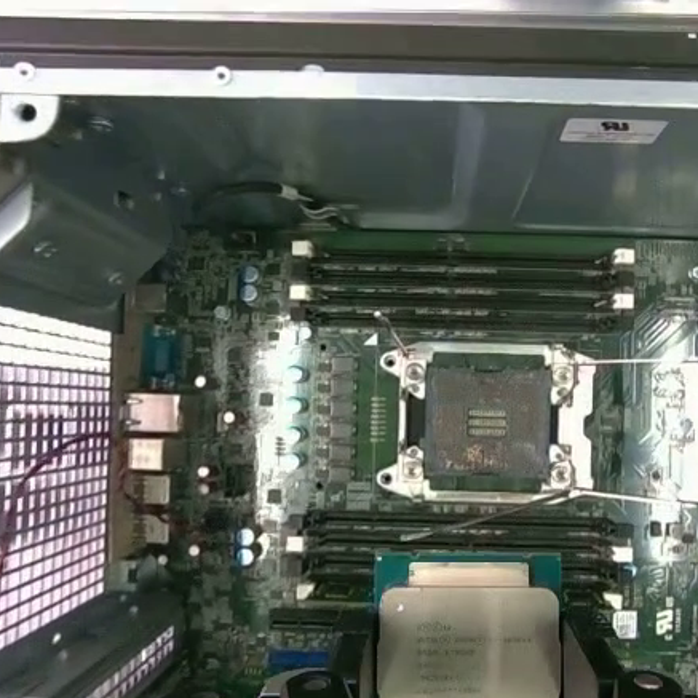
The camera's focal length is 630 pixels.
Where along the depth axis is the cpu, counting from the camera? A rough figure will do.
~14 cm
What gripper opening do I need for the open socket? A rough figure will do.
~9 cm
Give me the range from the camera to the open socket. A rough figure will do.
~30 cm
